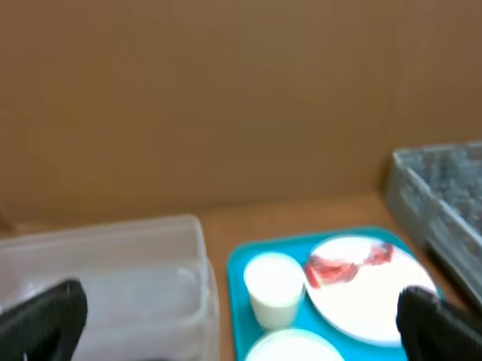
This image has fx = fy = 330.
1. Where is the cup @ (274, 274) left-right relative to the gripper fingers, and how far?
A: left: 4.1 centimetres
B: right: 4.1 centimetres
B
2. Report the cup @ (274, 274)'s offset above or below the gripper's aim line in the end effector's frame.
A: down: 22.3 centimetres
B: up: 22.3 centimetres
A
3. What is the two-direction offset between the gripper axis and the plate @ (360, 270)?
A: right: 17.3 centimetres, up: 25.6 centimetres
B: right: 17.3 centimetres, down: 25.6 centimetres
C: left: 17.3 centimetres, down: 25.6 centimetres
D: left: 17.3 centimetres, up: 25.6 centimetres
B
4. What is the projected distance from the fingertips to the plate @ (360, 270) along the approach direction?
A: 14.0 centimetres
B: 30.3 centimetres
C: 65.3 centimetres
B
